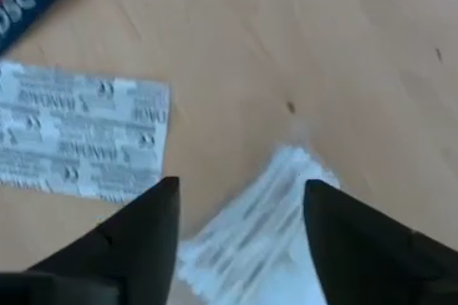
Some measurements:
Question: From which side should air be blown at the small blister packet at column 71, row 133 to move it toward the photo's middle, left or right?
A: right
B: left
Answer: B

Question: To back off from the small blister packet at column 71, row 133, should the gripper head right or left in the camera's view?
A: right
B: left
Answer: A

